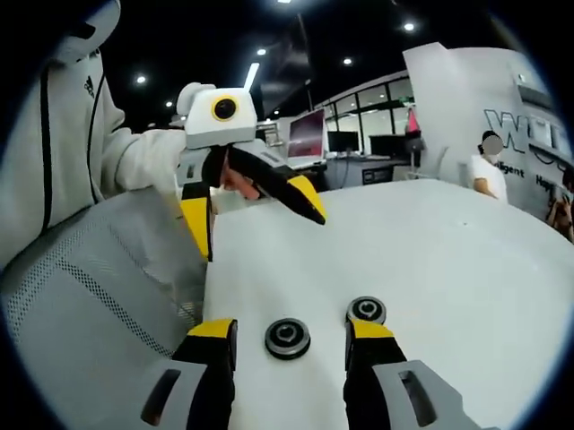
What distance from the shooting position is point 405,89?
6.952 ft

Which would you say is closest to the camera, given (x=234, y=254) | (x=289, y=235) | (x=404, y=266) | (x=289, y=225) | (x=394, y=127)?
(x=404, y=266)

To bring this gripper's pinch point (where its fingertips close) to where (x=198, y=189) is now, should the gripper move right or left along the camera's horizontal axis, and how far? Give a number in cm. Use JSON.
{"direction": "left", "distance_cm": 7.7}

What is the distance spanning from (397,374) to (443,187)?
0.986 metres

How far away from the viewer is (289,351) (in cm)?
13.8

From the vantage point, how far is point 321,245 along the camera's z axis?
13.31 inches

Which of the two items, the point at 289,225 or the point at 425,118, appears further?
the point at 425,118

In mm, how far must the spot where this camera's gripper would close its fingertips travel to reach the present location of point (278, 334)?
48

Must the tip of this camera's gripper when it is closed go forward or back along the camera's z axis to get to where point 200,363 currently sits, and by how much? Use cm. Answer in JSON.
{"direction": "back", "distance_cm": 6.5}

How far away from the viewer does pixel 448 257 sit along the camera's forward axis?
236 mm

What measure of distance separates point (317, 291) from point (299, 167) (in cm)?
57.3

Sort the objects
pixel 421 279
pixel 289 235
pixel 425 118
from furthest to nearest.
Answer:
pixel 425 118 → pixel 289 235 → pixel 421 279

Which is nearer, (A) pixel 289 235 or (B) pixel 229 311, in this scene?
(B) pixel 229 311

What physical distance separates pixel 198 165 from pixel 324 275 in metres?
0.211

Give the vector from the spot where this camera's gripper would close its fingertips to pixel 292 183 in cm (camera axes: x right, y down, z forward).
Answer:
(-0.1, -9.9, 2.8)

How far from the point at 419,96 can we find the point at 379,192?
2.228 m

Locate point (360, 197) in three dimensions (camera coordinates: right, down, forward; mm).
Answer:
(238, -105, 602)

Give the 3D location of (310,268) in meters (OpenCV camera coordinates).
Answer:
(0.032, 0.060, 0.281)

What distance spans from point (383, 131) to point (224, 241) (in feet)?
12.569

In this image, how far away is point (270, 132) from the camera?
5000 millimetres

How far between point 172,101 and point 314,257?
4.560 metres

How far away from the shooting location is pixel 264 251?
34.4 cm

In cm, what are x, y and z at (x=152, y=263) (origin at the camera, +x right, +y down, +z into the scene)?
(-23.3, 6.0, 25.8)

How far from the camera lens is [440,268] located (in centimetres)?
21.9

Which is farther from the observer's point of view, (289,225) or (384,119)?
(384,119)

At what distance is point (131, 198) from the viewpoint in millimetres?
237

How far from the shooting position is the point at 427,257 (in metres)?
0.251
